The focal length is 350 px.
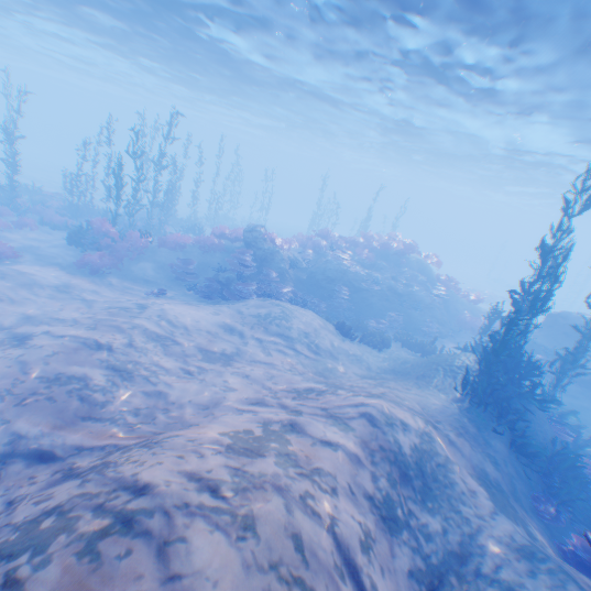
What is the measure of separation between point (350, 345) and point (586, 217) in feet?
198

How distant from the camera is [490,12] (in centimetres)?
1141

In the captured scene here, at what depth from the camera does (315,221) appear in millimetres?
41836

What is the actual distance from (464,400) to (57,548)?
34.4ft

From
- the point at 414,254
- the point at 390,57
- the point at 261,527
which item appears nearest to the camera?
the point at 261,527

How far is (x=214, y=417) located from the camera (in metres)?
6.54

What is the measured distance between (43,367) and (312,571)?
6.88 m

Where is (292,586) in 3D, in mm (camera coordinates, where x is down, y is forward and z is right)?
(2654, 3195, -38)

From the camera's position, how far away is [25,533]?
3.11 m

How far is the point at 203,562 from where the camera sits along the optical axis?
9.36 feet

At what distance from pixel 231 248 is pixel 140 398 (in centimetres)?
1401

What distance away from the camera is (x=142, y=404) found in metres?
7.19

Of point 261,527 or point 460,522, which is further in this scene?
point 460,522

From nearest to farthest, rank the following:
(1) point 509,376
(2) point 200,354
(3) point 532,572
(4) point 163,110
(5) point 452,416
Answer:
(3) point 532,572 < (5) point 452,416 < (2) point 200,354 < (1) point 509,376 < (4) point 163,110

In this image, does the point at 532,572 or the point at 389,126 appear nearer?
the point at 532,572

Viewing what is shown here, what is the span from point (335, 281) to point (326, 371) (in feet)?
30.0

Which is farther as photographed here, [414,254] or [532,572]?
[414,254]

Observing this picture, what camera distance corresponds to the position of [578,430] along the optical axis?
13401 mm

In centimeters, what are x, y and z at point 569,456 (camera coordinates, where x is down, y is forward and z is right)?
(438, 995, 743)

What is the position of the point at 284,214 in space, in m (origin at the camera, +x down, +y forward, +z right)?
(-16.50, 71.61, -2.42)

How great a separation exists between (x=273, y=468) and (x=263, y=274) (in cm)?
1346

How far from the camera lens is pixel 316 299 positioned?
1795cm

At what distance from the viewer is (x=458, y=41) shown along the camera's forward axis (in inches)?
537
